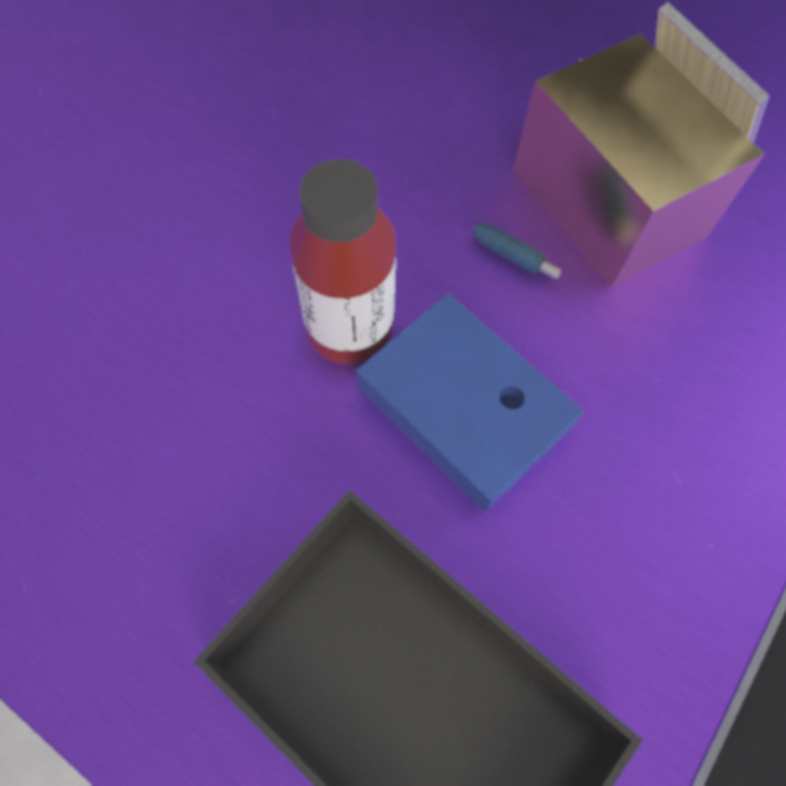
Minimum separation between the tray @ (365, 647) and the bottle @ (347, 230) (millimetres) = 74
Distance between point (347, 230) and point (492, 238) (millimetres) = 129
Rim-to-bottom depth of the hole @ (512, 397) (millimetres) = 10
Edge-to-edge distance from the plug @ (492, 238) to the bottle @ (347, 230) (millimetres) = 62
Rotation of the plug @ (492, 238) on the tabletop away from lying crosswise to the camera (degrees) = 35
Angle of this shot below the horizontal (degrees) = 66
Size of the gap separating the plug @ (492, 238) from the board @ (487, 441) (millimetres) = 44
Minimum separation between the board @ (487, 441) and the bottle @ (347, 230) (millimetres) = 6
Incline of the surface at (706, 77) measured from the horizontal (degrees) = 70
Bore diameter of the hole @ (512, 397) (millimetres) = 12
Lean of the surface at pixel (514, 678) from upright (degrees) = 90
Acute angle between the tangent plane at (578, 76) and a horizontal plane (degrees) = 0
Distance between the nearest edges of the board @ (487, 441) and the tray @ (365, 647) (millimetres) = 39
